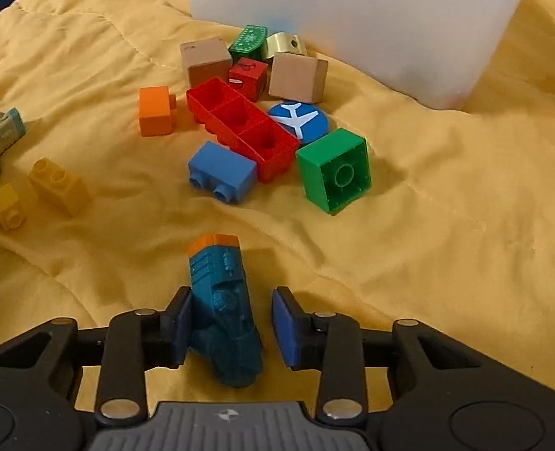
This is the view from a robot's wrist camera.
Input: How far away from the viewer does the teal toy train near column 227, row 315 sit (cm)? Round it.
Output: Approximately 12cm.
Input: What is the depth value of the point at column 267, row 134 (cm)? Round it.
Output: Somewhere near 20cm.
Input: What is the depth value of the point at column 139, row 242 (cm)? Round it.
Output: 17cm, roughly.
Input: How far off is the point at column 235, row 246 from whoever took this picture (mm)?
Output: It's roughly 135mm from the lens.
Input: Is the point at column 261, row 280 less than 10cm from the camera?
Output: no
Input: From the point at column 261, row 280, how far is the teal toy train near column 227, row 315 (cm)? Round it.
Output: Just about 5cm.
